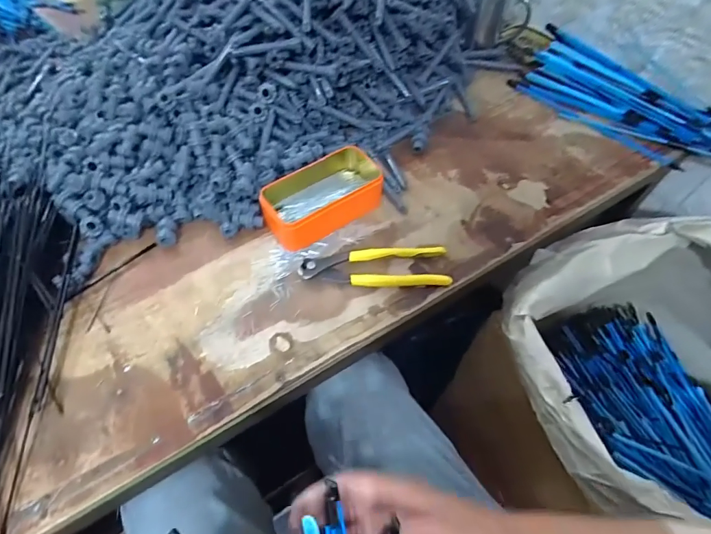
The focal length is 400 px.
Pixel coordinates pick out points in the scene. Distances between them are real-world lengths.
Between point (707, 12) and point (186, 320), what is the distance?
0.703 metres

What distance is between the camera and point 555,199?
52.3cm

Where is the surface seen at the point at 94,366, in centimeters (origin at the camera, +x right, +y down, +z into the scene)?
(-27.3, 10.4, 38.9)

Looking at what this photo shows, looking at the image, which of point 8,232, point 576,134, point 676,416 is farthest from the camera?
point 676,416

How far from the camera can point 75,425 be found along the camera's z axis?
1.167 feet

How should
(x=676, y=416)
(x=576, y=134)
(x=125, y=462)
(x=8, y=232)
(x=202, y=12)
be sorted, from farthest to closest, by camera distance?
(x=676, y=416) > (x=576, y=134) > (x=202, y=12) > (x=8, y=232) > (x=125, y=462)

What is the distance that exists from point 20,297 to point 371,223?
1.307ft

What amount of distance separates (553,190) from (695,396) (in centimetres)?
41.4

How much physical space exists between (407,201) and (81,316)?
0.415 metres

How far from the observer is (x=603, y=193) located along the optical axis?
527 millimetres

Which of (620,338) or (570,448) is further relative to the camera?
(620,338)

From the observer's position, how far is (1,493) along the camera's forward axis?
320mm

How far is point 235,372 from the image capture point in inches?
15.58

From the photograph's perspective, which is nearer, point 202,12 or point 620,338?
point 202,12

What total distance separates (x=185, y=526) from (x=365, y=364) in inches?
9.67

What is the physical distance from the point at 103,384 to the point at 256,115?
0.364 metres

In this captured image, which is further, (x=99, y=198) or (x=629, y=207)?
(x=629, y=207)

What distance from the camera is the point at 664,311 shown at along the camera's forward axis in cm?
73.3

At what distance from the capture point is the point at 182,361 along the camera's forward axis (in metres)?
0.398

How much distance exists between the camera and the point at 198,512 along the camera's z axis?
0.386 metres

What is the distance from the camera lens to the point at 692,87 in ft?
1.883

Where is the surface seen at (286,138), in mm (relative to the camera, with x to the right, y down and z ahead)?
(-97, -176, 544)

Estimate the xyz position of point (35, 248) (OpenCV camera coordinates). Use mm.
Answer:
(-363, -21, 414)
